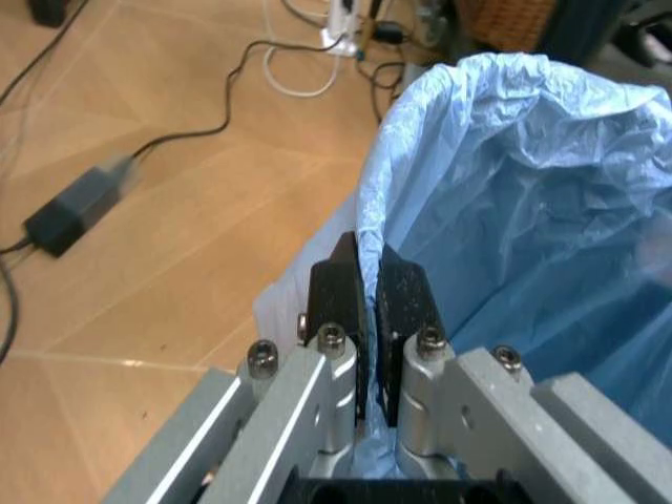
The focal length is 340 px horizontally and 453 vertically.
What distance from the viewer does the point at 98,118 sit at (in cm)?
66.9

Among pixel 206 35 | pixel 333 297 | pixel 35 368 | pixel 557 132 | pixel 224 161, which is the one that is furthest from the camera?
pixel 206 35

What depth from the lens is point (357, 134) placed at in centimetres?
80.2

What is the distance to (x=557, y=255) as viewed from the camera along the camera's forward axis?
192 millimetres

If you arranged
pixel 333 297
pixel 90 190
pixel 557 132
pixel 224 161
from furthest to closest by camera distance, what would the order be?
1. pixel 224 161
2. pixel 90 190
3. pixel 557 132
4. pixel 333 297

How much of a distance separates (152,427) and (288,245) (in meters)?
0.29

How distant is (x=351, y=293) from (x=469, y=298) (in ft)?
0.51

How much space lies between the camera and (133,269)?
0.52 meters

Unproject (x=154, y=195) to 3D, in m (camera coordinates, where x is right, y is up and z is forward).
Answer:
(-0.321, 0.076, 0.599)

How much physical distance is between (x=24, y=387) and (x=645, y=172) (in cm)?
60.8

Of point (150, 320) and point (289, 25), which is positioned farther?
point (289, 25)

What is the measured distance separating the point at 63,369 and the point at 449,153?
1.680 ft

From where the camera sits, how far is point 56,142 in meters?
0.62

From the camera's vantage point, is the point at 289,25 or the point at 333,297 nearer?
the point at 333,297

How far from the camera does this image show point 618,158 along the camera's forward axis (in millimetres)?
158

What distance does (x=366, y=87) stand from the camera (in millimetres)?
920

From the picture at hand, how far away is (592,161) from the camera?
16.1cm

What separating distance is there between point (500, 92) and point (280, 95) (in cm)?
74.8

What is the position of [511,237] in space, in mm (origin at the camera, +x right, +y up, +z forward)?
(101, 6, 194)

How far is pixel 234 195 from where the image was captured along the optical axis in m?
0.64

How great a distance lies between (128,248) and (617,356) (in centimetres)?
60.2

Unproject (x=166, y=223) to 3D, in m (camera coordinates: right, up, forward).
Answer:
(-0.288, 0.038, 0.576)

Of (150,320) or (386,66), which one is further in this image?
(386,66)
